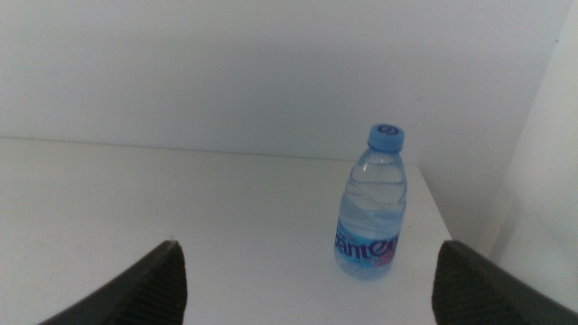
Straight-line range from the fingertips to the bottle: 269 millimetres.
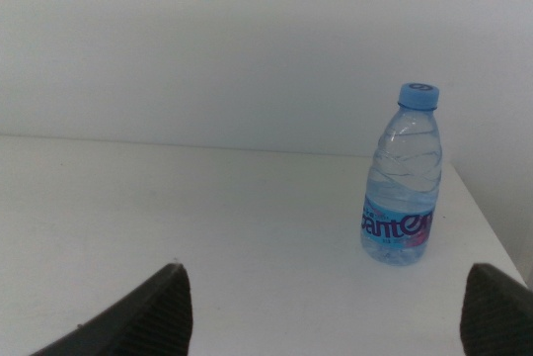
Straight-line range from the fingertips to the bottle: 264 millimetres.
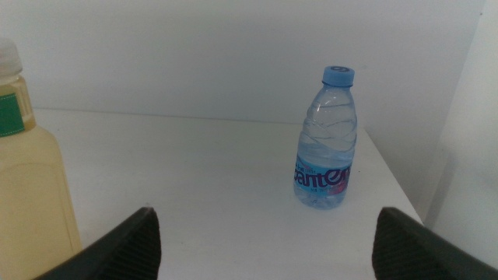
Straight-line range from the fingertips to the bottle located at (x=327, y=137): 265 millimetres.
